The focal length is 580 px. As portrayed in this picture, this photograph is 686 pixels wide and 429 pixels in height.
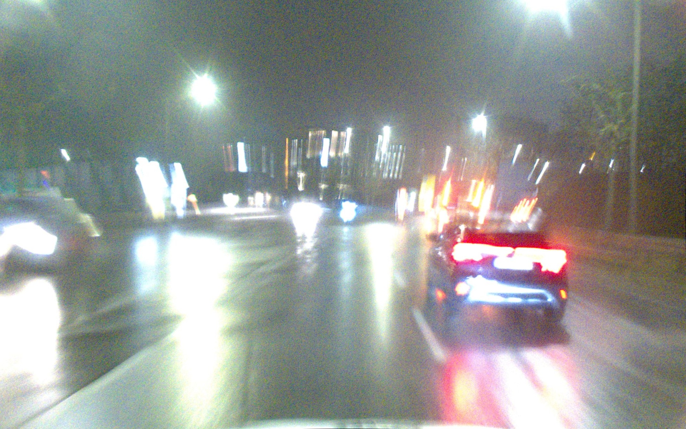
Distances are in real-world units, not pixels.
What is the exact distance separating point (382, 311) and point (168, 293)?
4.03 metres

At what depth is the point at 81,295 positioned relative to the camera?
9800 millimetres

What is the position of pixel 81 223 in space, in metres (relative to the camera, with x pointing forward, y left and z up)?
(14.27, 6.62, -0.29)

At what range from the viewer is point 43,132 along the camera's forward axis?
932 inches

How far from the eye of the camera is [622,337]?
7314mm

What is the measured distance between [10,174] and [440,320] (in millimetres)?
59831

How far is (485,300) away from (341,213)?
48784mm

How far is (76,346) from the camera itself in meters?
6.46

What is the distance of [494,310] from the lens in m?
7.38

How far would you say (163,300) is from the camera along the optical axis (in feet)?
32.3

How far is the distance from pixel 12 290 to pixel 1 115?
28.2 feet

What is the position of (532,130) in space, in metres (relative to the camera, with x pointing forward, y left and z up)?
(31.90, -10.16, 4.26)

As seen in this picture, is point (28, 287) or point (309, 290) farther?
point (28, 287)

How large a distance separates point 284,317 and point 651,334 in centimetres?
518

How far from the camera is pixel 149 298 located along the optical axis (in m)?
9.69

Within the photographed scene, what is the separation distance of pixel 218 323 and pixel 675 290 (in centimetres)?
915

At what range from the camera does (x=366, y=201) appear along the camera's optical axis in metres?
56.0

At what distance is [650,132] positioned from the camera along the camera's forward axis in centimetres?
2006

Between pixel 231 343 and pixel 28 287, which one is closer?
pixel 231 343

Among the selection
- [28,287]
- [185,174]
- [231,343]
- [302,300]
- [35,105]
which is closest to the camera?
[231,343]

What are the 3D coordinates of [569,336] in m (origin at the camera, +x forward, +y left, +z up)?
(7.41, -2.84, -1.54)

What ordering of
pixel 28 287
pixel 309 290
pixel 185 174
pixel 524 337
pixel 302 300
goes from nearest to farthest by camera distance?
1. pixel 524 337
2. pixel 302 300
3. pixel 309 290
4. pixel 28 287
5. pixel 185 174

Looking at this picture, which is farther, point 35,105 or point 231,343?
point 35,105
